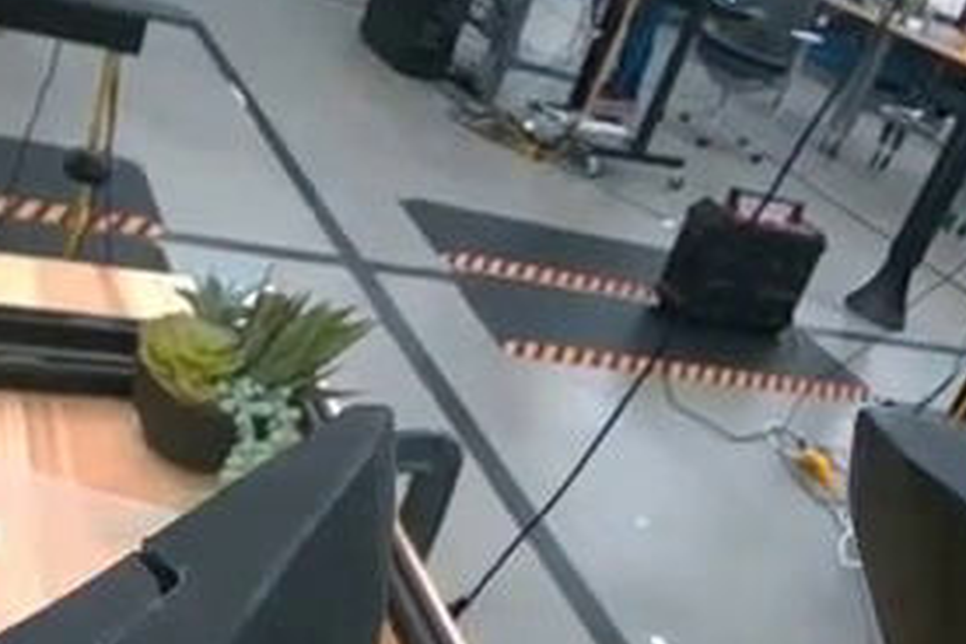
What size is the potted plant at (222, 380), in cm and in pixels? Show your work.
True size ≈ 12.0 cm
Edge pixels: (173, 459), (280, 290)
Size in the image = √((280 - 173)² + (459 - 290)²) = 200 px
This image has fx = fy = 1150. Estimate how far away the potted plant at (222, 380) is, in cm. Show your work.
Depth = focal length · true size / size in the image = 1150 · 12.0 / 200 = 69.0 cm
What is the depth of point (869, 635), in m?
2.483
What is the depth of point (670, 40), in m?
5.132
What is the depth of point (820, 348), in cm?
399.3
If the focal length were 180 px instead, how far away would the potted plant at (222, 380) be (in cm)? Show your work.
Depth = focal length · true size / size in the image = 180 · 12.0 / 200 = 10.8 cm
